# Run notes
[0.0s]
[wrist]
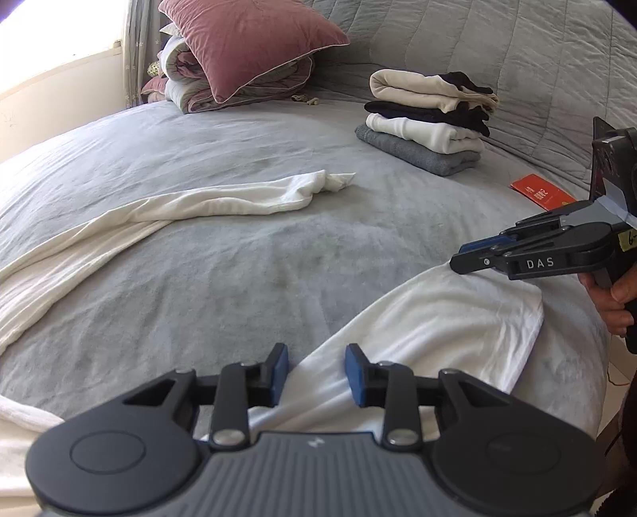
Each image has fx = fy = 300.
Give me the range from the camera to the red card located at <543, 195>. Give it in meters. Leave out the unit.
0.410
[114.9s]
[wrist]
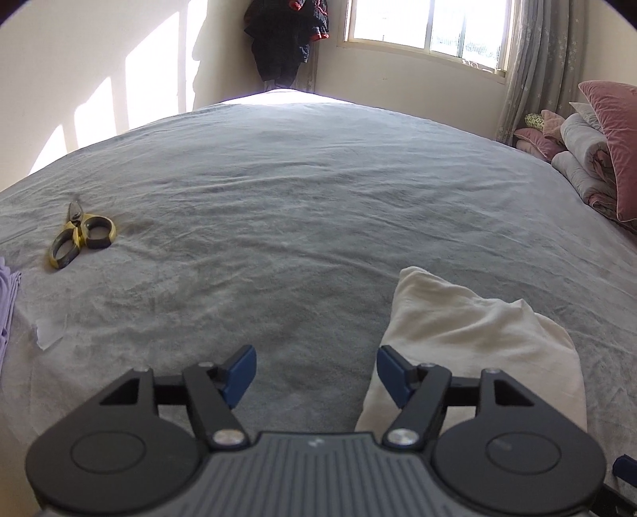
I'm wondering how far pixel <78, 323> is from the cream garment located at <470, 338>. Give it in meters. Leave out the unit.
0.310
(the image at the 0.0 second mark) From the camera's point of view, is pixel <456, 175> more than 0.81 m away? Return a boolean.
False
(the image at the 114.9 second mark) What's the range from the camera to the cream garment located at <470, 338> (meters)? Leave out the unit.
0.193
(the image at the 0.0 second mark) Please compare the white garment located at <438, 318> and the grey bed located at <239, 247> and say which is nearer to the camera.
white garment
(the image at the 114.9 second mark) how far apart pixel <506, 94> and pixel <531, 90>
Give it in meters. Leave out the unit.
0.231
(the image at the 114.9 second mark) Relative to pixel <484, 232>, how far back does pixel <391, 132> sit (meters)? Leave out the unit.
0.449
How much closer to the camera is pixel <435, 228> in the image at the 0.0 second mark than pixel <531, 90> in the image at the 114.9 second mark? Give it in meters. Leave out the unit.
1.198
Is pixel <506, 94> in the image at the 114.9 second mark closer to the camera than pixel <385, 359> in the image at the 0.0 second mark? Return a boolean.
False
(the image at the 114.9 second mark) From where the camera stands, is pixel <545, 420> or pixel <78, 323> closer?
pixel <545, 420>
